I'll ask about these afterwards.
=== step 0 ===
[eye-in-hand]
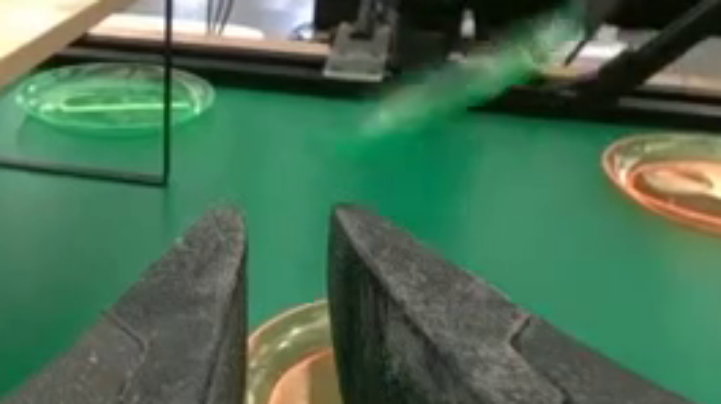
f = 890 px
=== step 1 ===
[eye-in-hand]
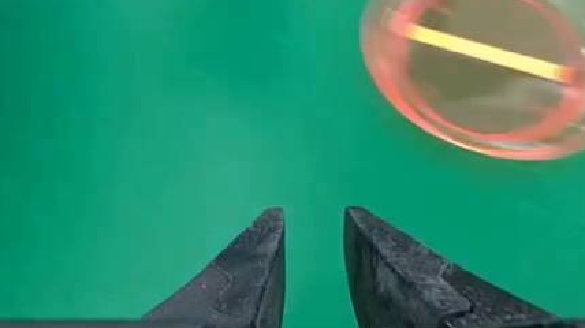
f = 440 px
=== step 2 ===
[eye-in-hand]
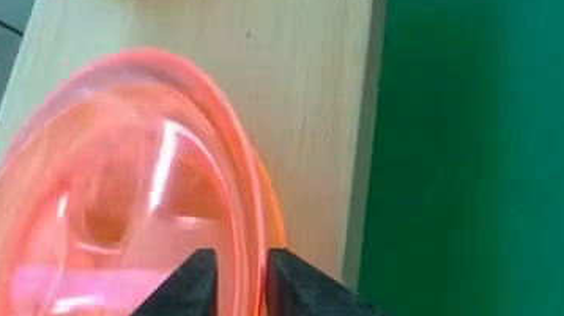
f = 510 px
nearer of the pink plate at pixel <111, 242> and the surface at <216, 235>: the surface at <216, 235>
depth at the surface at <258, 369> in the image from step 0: 40.1 centimeters
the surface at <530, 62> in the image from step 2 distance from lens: 28.7 centimeters
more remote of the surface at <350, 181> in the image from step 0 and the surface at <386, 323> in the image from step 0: the surface at <350, 181> in the image from step 0
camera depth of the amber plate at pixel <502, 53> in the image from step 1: 30.3 centimeters
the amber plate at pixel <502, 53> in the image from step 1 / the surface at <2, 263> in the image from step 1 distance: 33.9 centimeters
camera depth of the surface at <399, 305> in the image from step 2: 26.6 centimeters
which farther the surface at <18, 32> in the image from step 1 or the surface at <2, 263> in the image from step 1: the surface at <18, 32> in the image from step 1
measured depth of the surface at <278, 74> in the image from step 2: 16.1 centimeters
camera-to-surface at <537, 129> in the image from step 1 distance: 28.3 centimeters
